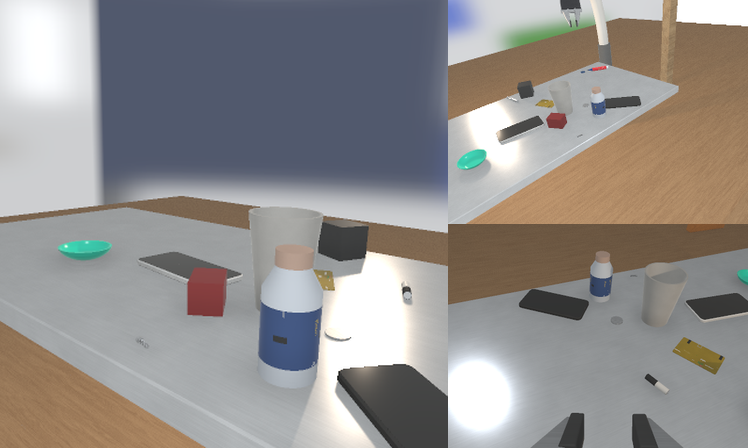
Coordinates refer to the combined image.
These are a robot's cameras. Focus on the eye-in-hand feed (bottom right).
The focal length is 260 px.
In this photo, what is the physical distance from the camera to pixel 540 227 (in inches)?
103.85

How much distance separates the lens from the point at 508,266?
2044mm

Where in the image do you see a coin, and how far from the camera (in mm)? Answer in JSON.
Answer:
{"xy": [616, 320], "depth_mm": 550}

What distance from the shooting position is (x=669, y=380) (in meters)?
0.445

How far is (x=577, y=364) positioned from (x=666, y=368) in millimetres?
158

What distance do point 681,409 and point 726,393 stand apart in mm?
90

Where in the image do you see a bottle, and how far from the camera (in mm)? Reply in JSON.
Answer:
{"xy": [601, 277], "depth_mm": 553}

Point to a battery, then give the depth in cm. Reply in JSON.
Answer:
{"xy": [657, 384], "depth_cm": 42.6}

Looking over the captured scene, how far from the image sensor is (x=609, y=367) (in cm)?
45.9

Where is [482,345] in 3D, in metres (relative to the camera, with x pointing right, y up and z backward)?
(-0.210, -0.017, -0.480)

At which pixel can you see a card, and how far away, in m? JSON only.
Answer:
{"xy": [699, 355], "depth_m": 0.492}

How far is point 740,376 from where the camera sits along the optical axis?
461 millimetres

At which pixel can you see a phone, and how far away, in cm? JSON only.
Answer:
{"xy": [554, 304], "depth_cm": 56.8}

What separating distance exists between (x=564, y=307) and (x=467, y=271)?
5.588 ft

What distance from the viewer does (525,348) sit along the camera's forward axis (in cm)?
48.1

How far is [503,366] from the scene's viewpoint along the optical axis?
44.8 centimetres

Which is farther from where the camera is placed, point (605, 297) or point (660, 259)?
point (660, 259)

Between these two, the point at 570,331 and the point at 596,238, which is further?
the point at 596,238

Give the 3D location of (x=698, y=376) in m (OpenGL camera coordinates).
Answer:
(0.176, -0.072, -0.455)

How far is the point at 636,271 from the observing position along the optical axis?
2.328 feet

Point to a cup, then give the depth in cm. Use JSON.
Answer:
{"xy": [661, 293], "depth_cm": 47.7}
